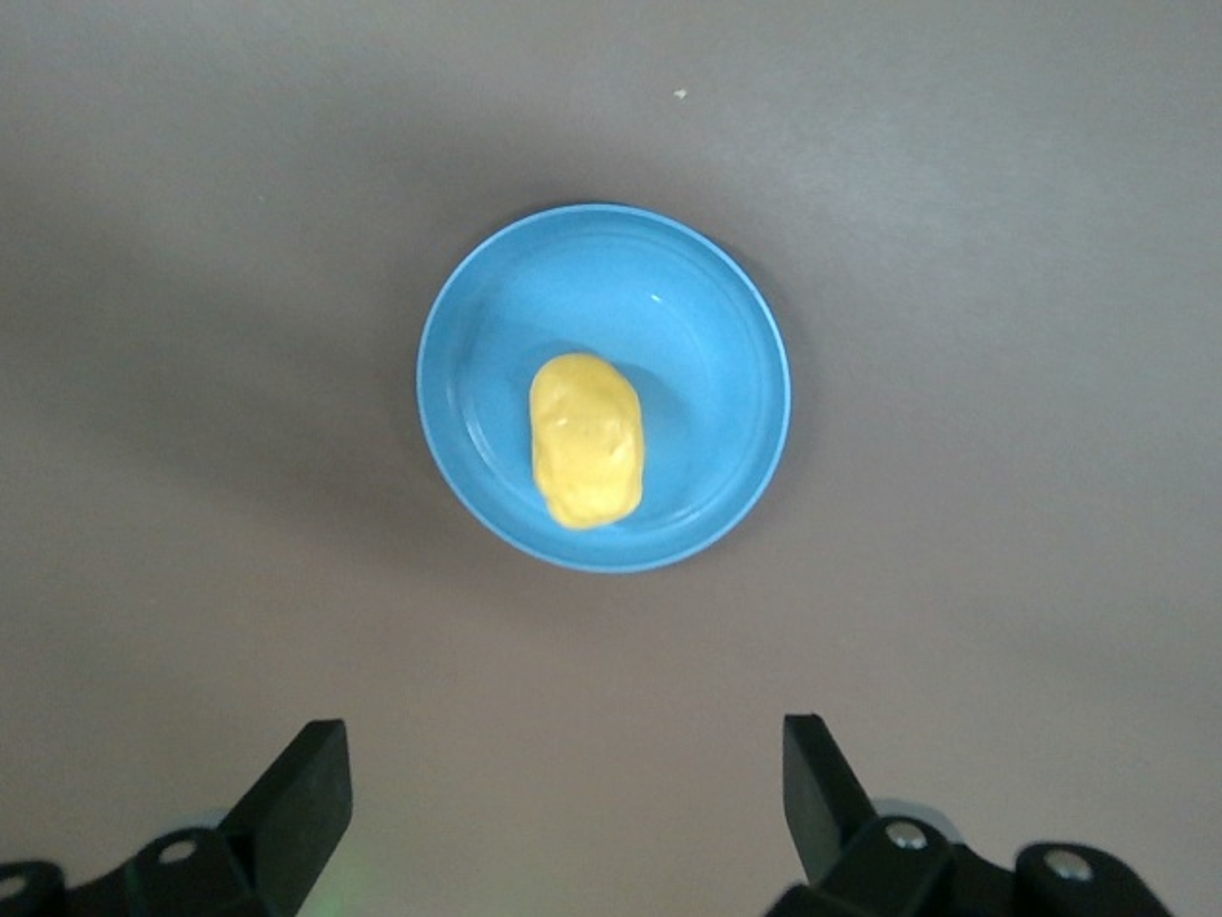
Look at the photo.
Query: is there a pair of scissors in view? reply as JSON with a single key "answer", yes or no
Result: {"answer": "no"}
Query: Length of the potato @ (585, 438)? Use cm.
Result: About 9.0 cm
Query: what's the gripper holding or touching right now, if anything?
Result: nothing, jaws are open and empty
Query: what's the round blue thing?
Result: It's a shallow blue dish, like a plate or bowl.
